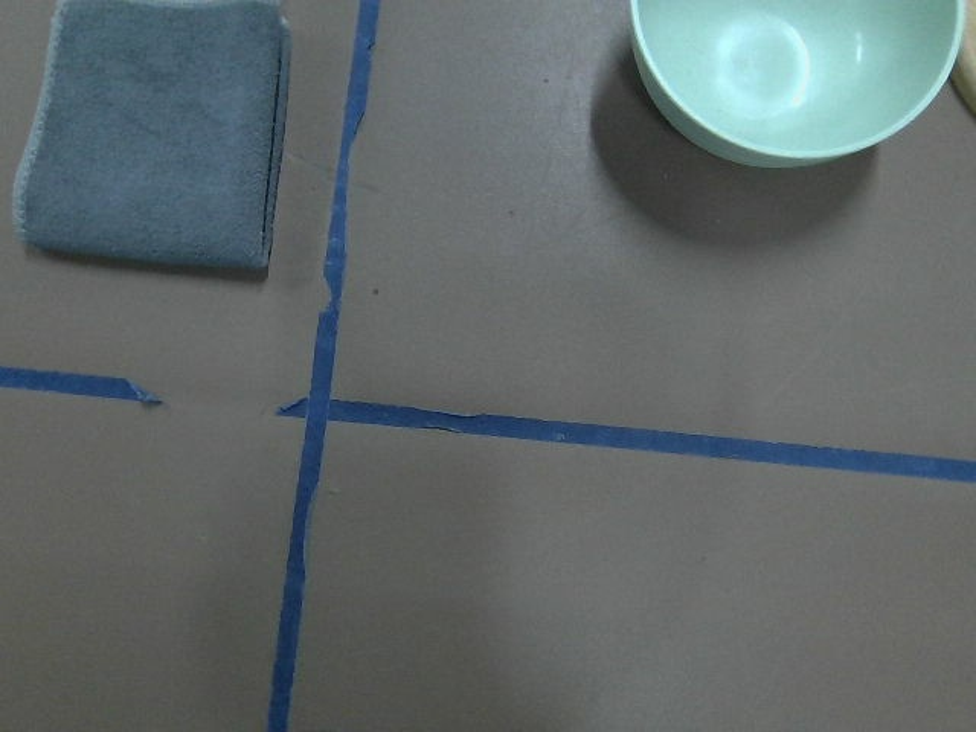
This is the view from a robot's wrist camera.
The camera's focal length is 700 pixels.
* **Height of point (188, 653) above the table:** 0.0 cm
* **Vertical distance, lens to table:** 32.8 cm
